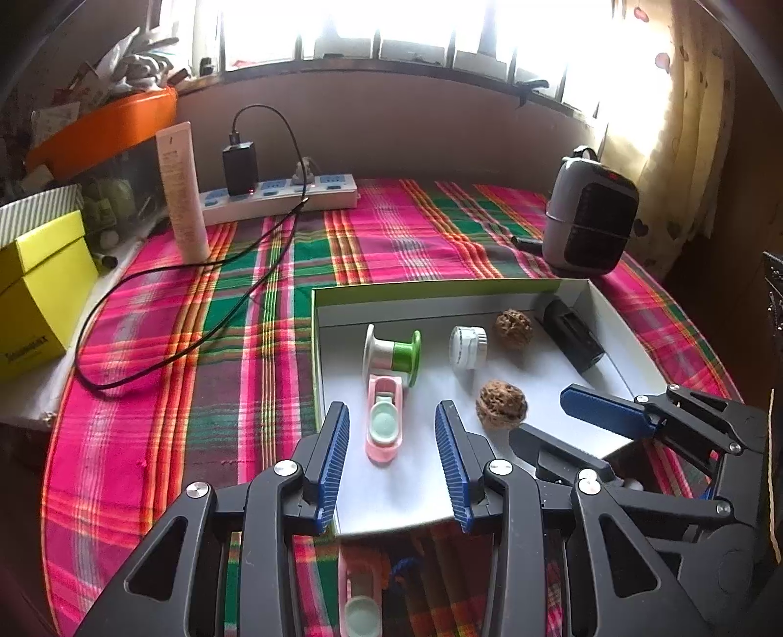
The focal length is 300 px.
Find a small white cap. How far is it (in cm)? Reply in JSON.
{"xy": [468, 347], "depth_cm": 18.0}
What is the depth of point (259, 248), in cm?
28.7
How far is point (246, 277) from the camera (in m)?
0.250
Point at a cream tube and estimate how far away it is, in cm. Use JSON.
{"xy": [181, 191], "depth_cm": 20.8}
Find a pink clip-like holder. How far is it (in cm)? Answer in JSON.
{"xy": [385, 422], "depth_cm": 14.2}
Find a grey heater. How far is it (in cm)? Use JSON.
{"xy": [590, 216], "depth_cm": 24.9}
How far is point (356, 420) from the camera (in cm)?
16.5
